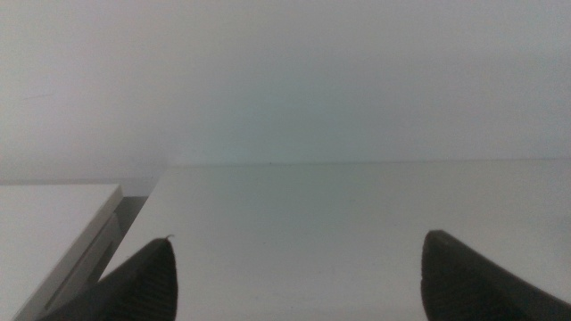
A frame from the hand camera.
the point at <424, 63> depth from viewpoint: 597 mm.
distant one of the point at <419, 222>, the point at <223, 125>: The point at <223, 125>.
the point at <419, 222> ↔ the point at <424, 63> distance: 239 mm.
measured distance the point at <552, 71> to the point at <103, 41>: 661 mm.
the point at <227, 235> camera distance: 498 mm.
the point at <103, 41> camera distance: 590 mm.
